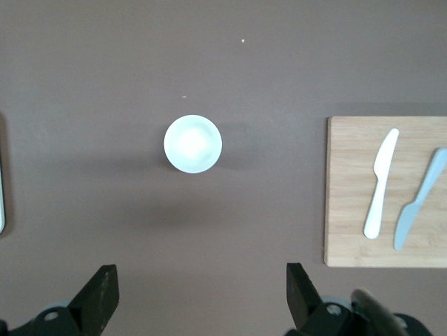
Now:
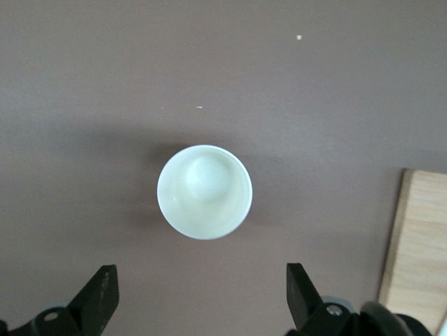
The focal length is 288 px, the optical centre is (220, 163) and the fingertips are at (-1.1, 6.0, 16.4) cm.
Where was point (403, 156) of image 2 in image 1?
[326, 109]
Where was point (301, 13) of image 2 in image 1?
[242, 25]
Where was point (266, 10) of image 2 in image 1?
[219, 27]
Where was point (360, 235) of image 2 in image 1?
[304, 166]
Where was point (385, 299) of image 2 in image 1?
[328, 206]
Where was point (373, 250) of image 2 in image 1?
[315, 175]
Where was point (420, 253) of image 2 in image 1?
[345, 171]
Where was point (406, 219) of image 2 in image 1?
[332, 150]
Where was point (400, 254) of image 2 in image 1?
[332, 174]
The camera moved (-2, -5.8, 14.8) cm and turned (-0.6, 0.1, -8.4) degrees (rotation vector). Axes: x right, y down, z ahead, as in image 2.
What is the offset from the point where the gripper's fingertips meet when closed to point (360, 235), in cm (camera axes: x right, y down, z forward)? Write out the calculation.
Same point in image 1: (304, 166)
Lens distortion: small
With the camera's turn undone = (304, 166) rotated by (0.6, -0.1, 8.4) degrees = (302, 175)
Disparity in y = 175 − 235 = -60 px
Pixels from centre = 175 − 163 = 12 px
Depth = (focal length × move down − pixels from centre × move ahead) ÷ disparity = (288 × (-5.8) − 12 × 14.8) ÷ (-60) = (-1670.4 − 177.6) ÷ (-60) = -1848 ÷ (-60) = 30.8 cm
Right of the camera ≈ 15.1 cm
Down from the camera ≈ 7.8 cm
Offset = (right, down, depth) − fingertips = (15.1, 7.8, 30.8) − (-1.1, 6.0, 16.4) = (16.2, 1.8, 14.4) cm
Is that point where the fingertips would close? no
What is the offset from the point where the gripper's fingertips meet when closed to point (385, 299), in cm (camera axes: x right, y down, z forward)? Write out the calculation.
Same point in image 1: (328, 206)
Lens distortion: small
With the camera's turn undone = (328, 206) rotated by (0.6, -0.1, 8.4) degrees = (320, 218)
Disparity in y = 218 − 299 = -81 px
Pixels from centre = 218 − 163 = 55 px
Depth = (focal length × move down − pixels from centre × move ahead) ÷ disparity = (288 × (-5.8) − 55 × 14.8) ÷ (-81) = (-1670.4 − 814) ÷ (-81) = -2484.4 ÷ (-81) = 30.7 cm
Right of the camera ≈ 17.9 cm
Down from the camera ≈ 14.6 cm
Offset = (right, down, depth) − fingertips = (17.9, 14.6, 30.7) − (-1.1, 6.0, 16.4) = (19.0, 8.6, 14.3) cm
Is that point where the fingertips would close? no
